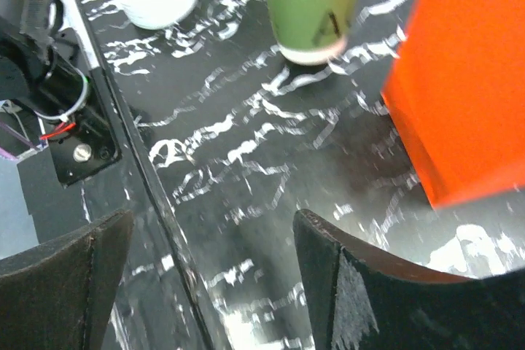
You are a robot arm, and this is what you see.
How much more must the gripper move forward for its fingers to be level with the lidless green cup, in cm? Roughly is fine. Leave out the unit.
17
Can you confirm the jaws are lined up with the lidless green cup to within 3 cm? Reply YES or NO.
NO
